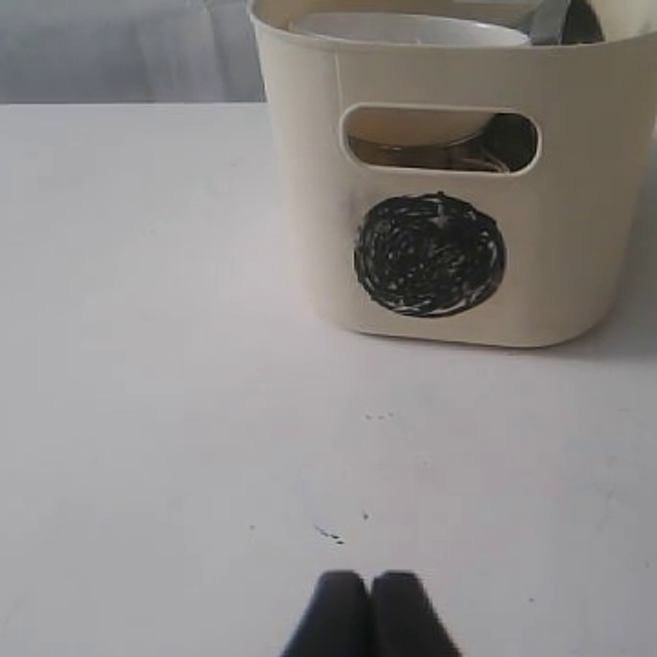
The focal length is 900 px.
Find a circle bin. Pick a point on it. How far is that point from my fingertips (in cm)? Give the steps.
Where the fingertips would meet: pixel (369, 637), depth ≈ 12.0 cm
Circle bin: pixel (502, 260), depth ≈ 38.4 cm
Ahead = object depth − fingertip depth = 38.4 − 12.0 = 26.4 cm
Right of the fingertips ≈ 6.1 cm
Down from the fingertips ≈ -9.1 cm
Distance = √(ahead² + right² + down²) = √(26.4² + 6.1² + (-9.1)²) = 28.6 cm
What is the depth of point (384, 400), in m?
0.397
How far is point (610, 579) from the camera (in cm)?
31.3
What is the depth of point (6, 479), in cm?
36.6
